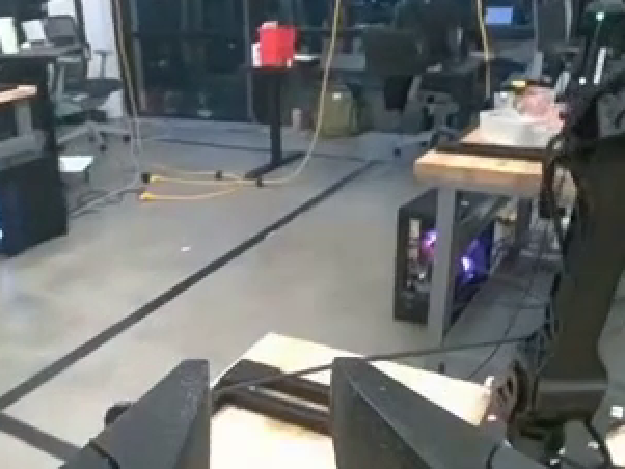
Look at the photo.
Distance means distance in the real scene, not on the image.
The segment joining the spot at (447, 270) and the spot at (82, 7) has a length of 4.0 m.
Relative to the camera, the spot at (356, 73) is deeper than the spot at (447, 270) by 2.9 m.
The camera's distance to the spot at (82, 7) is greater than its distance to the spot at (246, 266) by 1.4 m.
